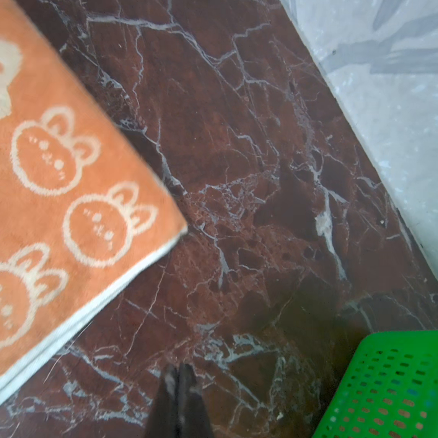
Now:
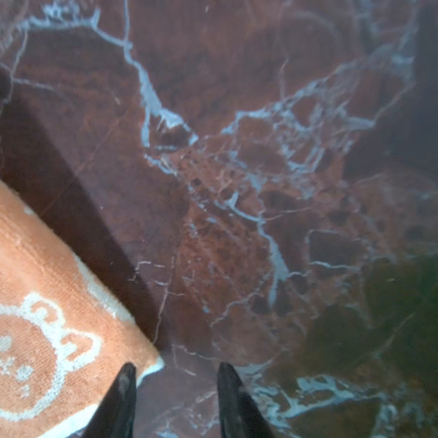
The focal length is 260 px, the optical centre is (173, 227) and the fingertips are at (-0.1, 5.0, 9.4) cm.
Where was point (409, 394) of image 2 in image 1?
[291, 350]
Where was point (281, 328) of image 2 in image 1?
[224, 301]
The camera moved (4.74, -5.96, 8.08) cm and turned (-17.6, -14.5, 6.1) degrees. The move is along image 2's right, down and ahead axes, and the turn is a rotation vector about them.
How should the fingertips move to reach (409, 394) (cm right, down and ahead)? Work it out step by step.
Same point in image 1: (291, 350)
Lens distortion: small
Corrected for the turn = (291, 350) rotated by (17.6, 14.5, -6.1) degrees = (376, 257)
Shift in y = 257 − 394 = -137 px
Pixels from centre = 257 − 227 = 30 px
Depth = (focal length × move down − pixels from centre × move ahead) / shift = (260 × (-5.96) − 30 × 8.08) / (-137) = (-1549.6 − 242.4) / (-137) = -1792 / (-137) = 13.1 cm
Right of the camera ≈ 12.0 cm
Down from the camera ≈ 7.9 cm
From the fingertips = (right, down, depth) − fingertips = (12.0, 7.9, 13.1) − (-0.1, 5.0, 9.4) = (12.1, 2.9, 3.7) cm
Between the fingers? no
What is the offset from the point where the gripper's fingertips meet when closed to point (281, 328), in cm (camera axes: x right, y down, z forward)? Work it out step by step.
Same point in image 1: (224, 301)
Lens distortion: small
Corrected for the turn = (224, 301) rotated by (17.6, 14.5, -6.1) degrees = (298, 212)
Shift in y = 212 − 328 = -116 px
Pixels from centre = 212 − 227 = -15 px
Depth = (focal length × move down − pixels from centre × move ahead) / shift = (260 × (-5.96) − (-15) × 8.08) / (-116) = (-1549.6 − (-121.2)) / (-116) = -1428.4 / (-116) = 12.3 cm
Right of the camera ≈ 5.1 cm
Down from the camera ≈ 4.5 cm
From the fingertips = (right, down, depth) − fingertips = (5.1, 4.5, 12.3) − (-0.1, 5.0, 9.4) = (5.2, -0.5, 2.9) cm
Between the fingers? no
